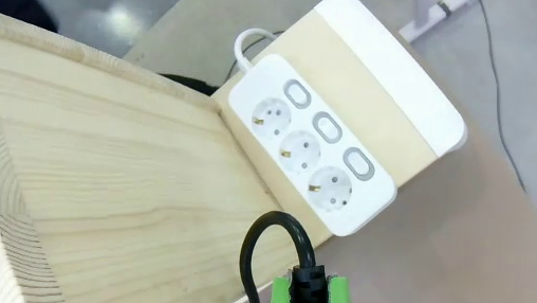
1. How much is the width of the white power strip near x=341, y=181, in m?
The white power strip near x=341, y=181: about 0.069 metres.
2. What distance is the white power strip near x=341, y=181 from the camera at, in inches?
Roughly 12.6 inches from the viewpoint.
